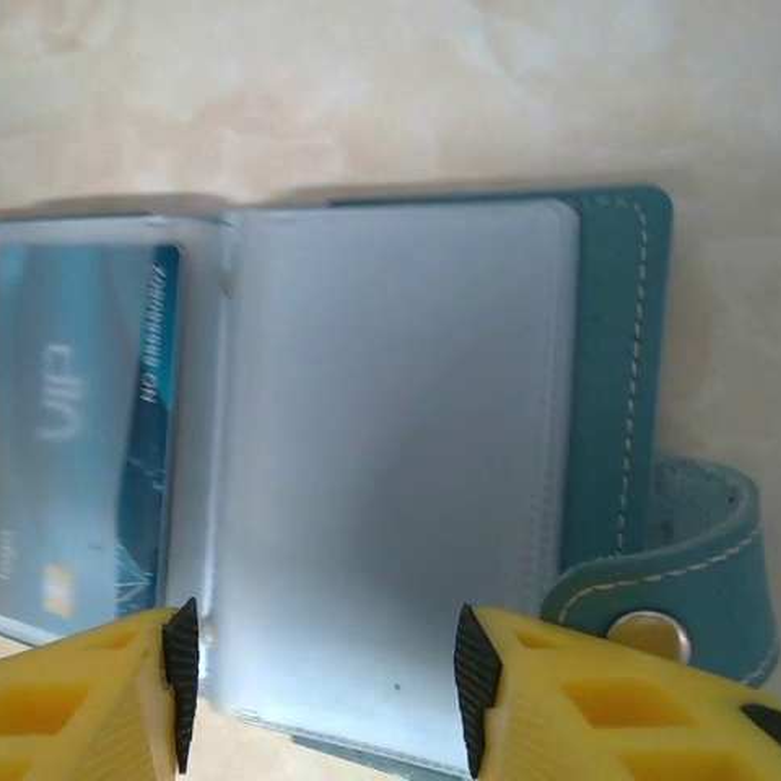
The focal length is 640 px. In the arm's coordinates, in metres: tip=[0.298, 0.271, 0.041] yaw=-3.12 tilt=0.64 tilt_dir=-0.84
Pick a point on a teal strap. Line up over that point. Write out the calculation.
Teal strap: pixel (700, 573)
Where the gripper would land: (376, 601)
Gap right in the image: about 0.048 m
Gap up in the image: about 0.012 m
Image right, in the arm's axes = (cos(yaw), sin(yaw)) = (cos(-3.12), sin(-3.12)) = (-1.000, -0.022)
Image up, in the arm's axes = (-sin(yaw), cos(yaw)) = (0.022, -1.000)
Move = gap right * image right + gap up * image up = 0.048 * (-1.000, -0.022) + 0.012 * (0.022, -1.000) = (-0.048, -0.013) m
New position = tip + move = (0.298, 0.271) + (-0.048, -0.013) = (0.250, 0.258) m
Length of the move = sqrt((-0.048)^2 + (-0.013)^2) = 0.050 m
Lined up before the move (within 0.02 m)? 0.050 >= 0.02, so no
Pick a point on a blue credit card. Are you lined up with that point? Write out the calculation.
Blue credit card: pixel (78, 340)
Where the gripper would land: (376, 601)
Gap right in the image: about -0.064 m
Gap up in the image: about 0.048 m
Image right, in the arm's axes = (cos(yaw), sin(yaw)) = (cos(-3.12), sin(-3.12)) = (-1.000, -0.022)
Image up, in the arm's axes = (-sin(yaw), cos(yaw)) = (0.022, -1.000)
Move = gap right * image right + gap up * image up = -0.064 * (-1.000, -0.022) + 0.048 * (0.022, -1.000) = (0.065, -0.047) m
New position = tip + move = (0.298, 0.271) + (0.065, -0.047) = (0.363, 0.224) m
Length of the move = sqrt(0.065^2 + (-0.047)^2) = 0.080 m
Lined up (within 0.02 m)? 0.080 >= 0.02, so no
